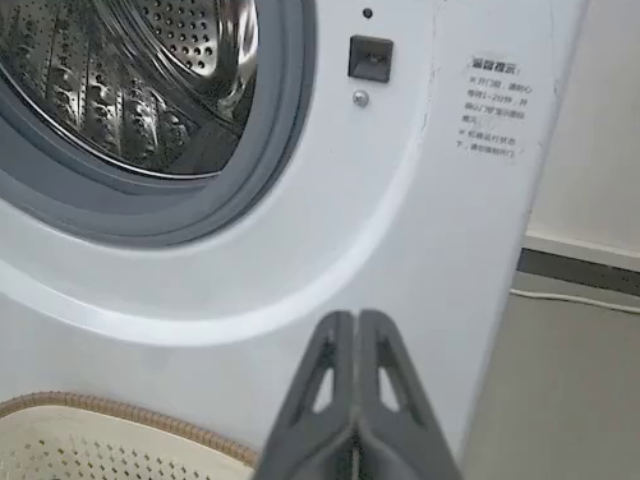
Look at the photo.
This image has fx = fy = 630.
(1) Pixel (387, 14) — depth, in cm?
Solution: 31.8 cm, roughly.
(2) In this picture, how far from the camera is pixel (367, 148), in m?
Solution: 0.359 m from the camera.
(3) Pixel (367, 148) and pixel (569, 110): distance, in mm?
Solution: Somewhere around 557 mm.
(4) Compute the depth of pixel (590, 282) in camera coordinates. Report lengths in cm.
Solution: The depth is 92.2 cm.
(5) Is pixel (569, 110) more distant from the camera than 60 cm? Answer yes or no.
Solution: yes
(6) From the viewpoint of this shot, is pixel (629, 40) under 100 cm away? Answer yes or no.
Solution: yes
